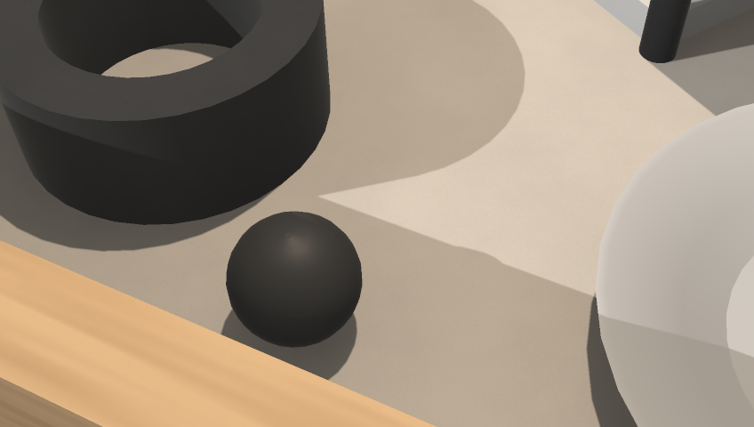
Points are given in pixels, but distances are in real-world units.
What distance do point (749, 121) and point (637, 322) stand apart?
0.093 meters

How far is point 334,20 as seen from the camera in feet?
1.287

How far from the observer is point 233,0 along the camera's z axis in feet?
1.185

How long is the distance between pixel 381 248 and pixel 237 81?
0.233 feet

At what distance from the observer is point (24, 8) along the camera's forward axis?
32.3cm

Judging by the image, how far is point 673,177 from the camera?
1.007 feet

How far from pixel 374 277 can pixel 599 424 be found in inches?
3.26

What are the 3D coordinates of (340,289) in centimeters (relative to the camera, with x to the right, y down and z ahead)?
(-1.0, 2.1, 26.8)

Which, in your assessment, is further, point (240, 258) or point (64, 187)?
point (64, 187)

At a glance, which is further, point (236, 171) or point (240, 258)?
point (236, 171)

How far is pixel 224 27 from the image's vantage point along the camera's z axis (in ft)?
1.229

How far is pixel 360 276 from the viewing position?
27.8 cm

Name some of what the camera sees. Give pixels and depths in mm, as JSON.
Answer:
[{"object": "ball", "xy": [293, 278], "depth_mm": 262}]

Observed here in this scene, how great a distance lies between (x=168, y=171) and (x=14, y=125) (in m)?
0.057

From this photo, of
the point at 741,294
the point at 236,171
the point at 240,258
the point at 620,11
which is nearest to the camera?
the point at 240,258

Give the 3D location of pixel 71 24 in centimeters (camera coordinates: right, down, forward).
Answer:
(-11.1, -6.8, 34.8)

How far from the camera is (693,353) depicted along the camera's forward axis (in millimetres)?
275

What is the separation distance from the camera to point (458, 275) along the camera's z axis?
0.306 meters
